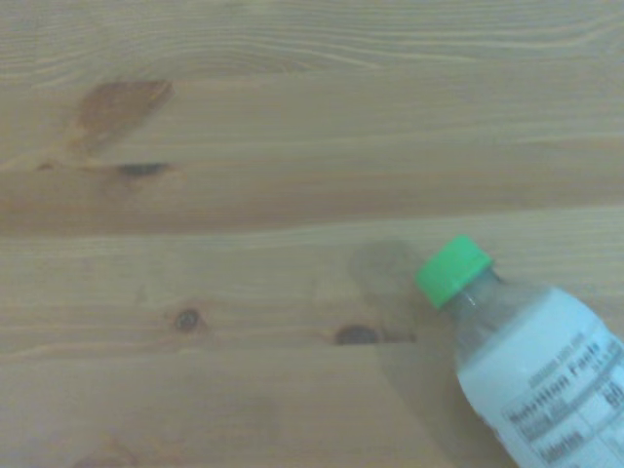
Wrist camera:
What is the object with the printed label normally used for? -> Holding a drink
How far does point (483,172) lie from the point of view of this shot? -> About 29.9 cm.
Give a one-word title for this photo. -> Bottle
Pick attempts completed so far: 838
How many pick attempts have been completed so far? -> So far, 838 pick attempts have been completed.
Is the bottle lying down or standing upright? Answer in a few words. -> Lying down
